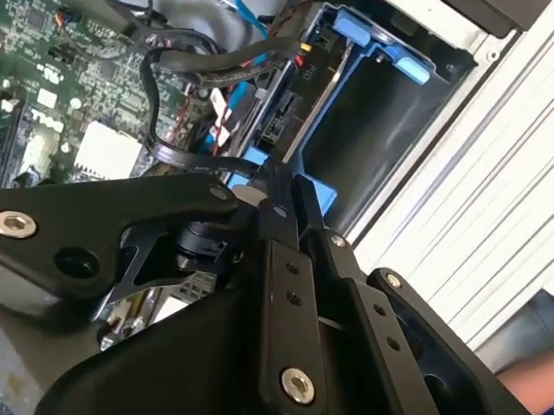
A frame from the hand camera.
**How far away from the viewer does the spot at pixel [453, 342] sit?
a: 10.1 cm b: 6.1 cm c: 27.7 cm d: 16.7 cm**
a: 10.1 cm

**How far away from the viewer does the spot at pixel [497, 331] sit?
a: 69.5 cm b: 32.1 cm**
a: 69.5 cm

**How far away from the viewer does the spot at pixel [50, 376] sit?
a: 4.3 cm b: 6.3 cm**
b: 6.3 cm

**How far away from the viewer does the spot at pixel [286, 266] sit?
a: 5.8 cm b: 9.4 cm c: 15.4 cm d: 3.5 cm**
b: 9.4 cm

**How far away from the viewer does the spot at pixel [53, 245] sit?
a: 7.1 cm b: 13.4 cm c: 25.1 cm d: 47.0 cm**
a: 7.1 cm

